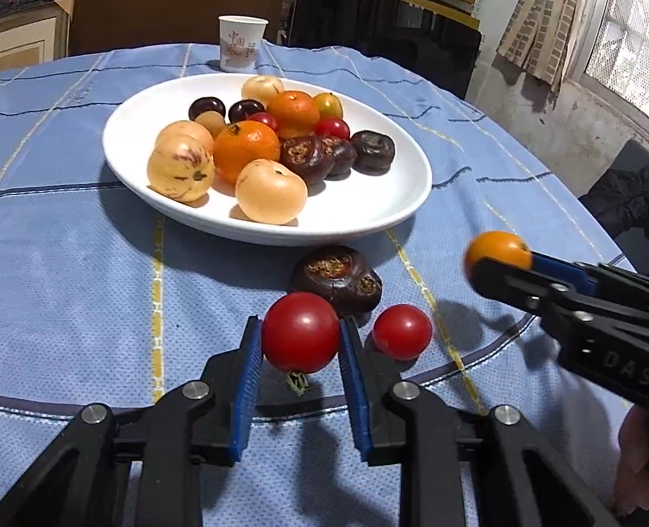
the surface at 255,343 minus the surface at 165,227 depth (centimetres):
-8.6
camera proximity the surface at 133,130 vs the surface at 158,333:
surface at 158,333
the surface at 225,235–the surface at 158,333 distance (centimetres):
5.9
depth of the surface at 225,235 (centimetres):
16.3
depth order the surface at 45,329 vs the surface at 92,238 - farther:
surface at 92,238
